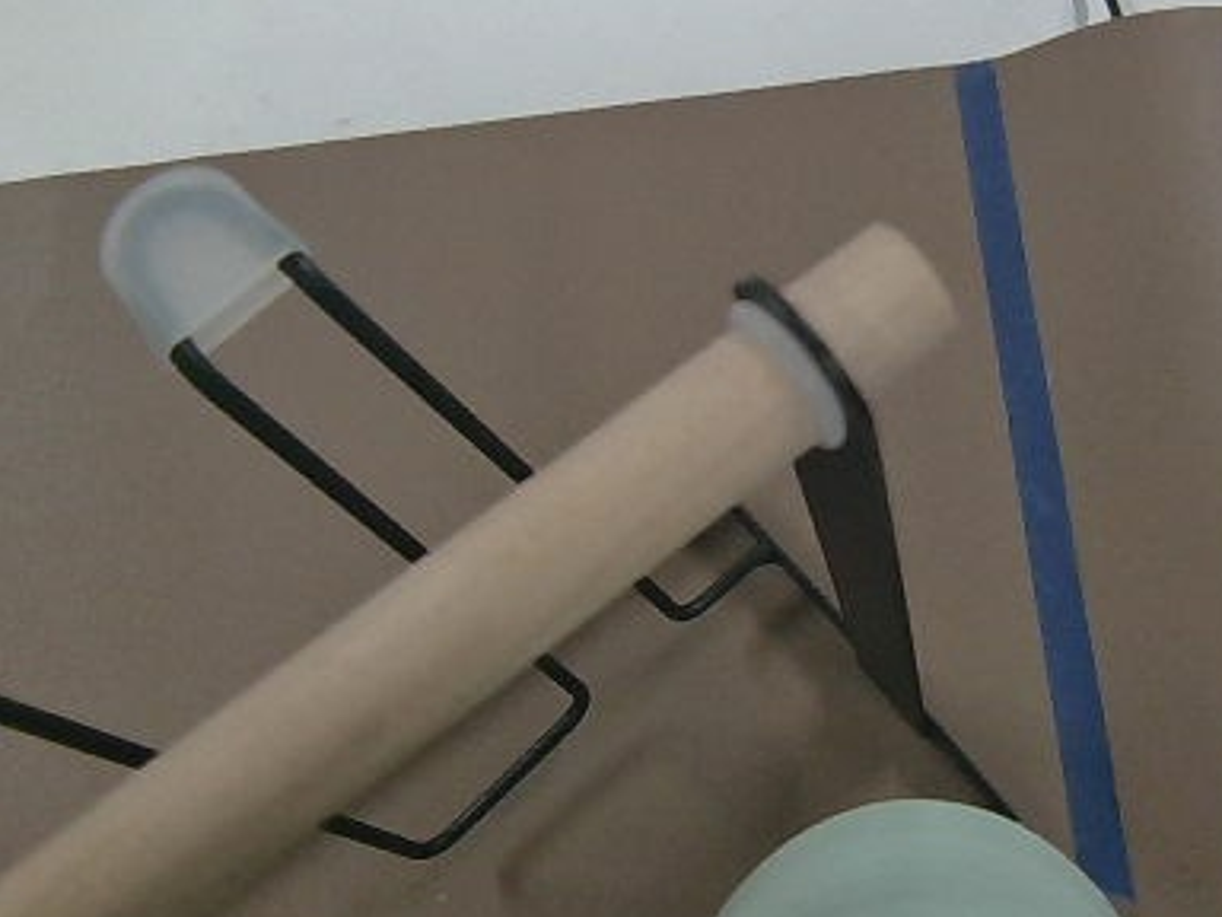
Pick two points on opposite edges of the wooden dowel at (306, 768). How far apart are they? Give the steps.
Actual size ≈ 1.3 cm
Endpoints: (246, 690), (340, 811)
Apparent size = sqrt((340 - 246)^2 + (811 - 690)^2) = 153 px
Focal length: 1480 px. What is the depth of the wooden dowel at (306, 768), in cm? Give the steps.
Distance = focal length * actual size / apparent size = 1480 * 1.3 / 153 = 12.6 cm
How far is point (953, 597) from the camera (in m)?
0.315
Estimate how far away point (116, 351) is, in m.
0.354
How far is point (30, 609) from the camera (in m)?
0.330
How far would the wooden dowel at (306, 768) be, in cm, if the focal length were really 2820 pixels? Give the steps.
Distance = focal length * actual size / apparent size = 2820 * 1.3 / 153 = 24.0 cm
